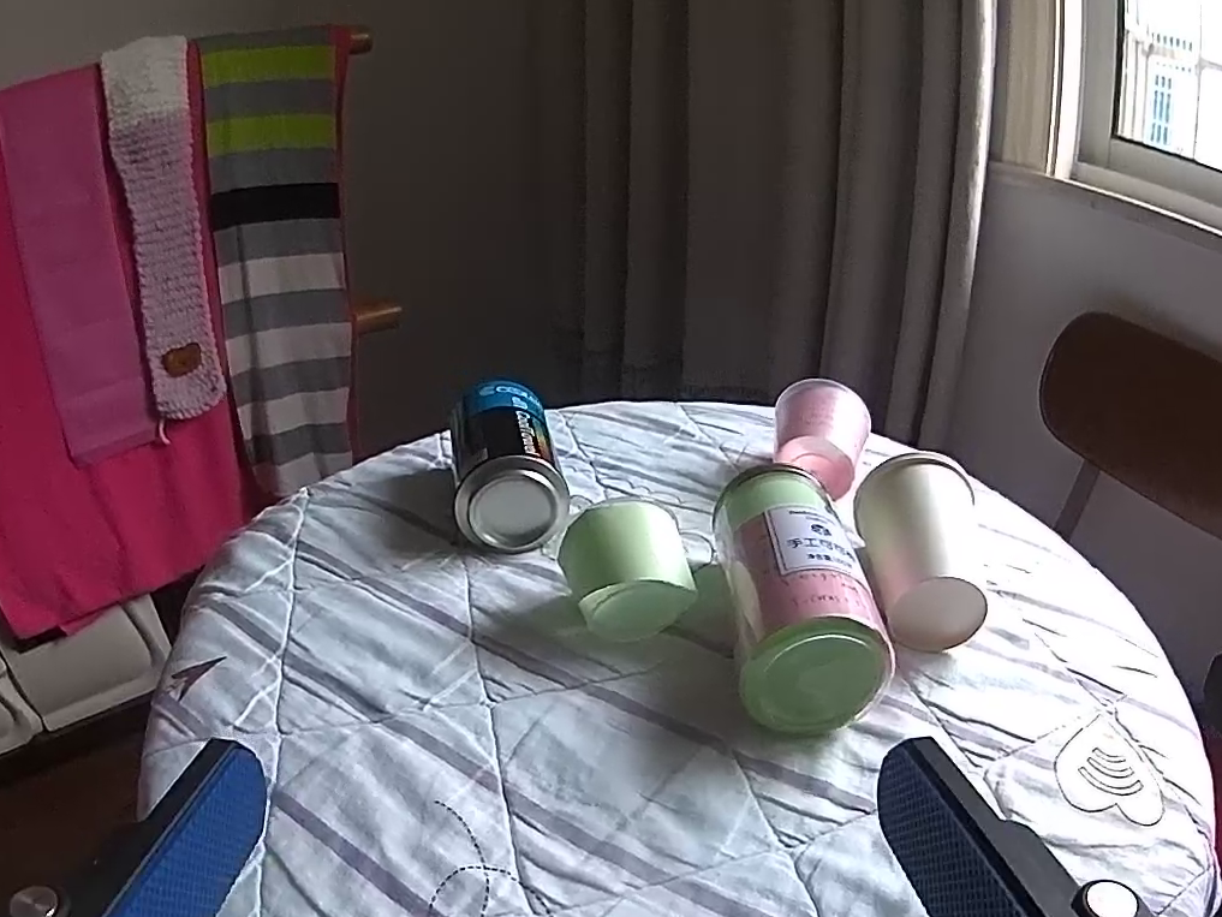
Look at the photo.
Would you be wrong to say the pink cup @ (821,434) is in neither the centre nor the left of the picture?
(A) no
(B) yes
(A) no
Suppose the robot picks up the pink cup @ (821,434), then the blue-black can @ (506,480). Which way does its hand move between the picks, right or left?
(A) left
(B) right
(A) left
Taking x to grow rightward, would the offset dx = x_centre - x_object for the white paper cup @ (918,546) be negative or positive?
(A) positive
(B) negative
(B) negative
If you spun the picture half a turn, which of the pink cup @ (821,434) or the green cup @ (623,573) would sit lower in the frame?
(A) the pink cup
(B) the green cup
(A) the pink cup
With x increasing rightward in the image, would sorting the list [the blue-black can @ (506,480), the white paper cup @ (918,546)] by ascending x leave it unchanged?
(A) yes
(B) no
(A) yes
